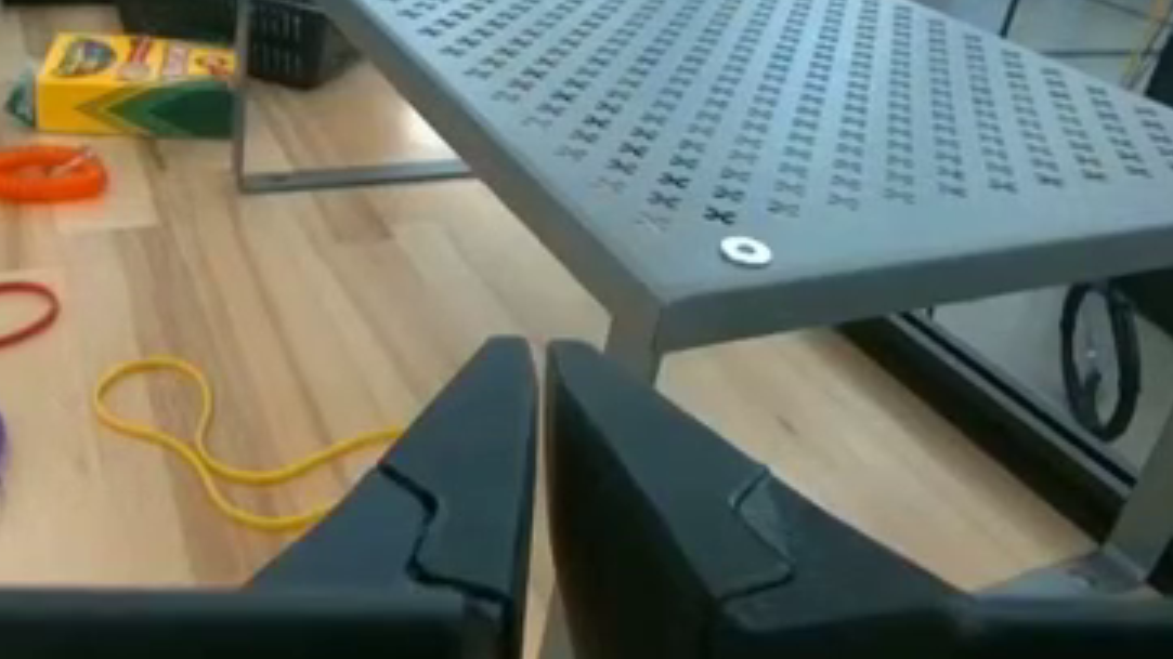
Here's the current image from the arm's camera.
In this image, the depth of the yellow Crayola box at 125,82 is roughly 51.7 cm.
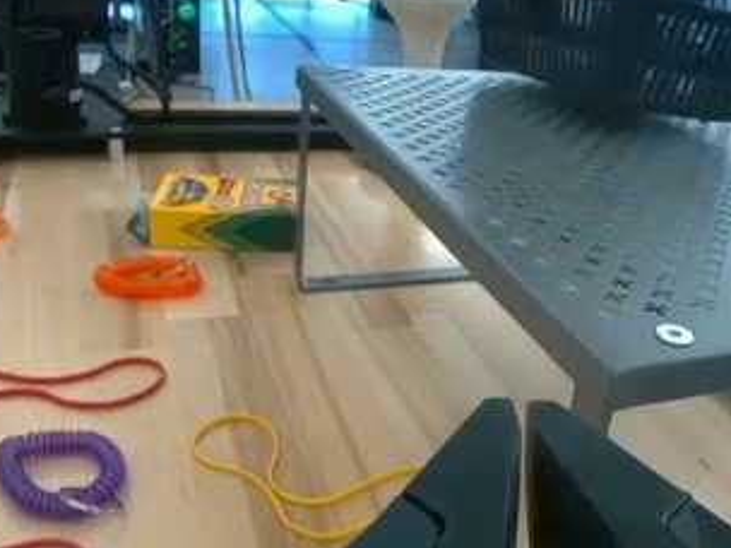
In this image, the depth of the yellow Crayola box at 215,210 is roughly 51.7 cm.
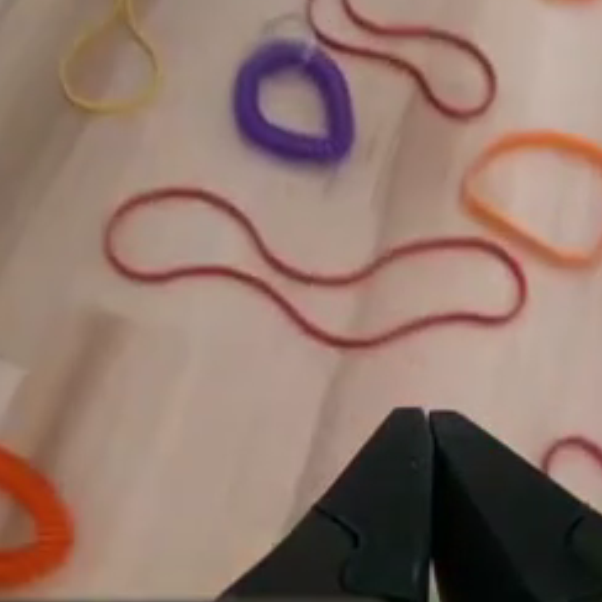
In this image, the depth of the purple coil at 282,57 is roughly 31.0 cm.
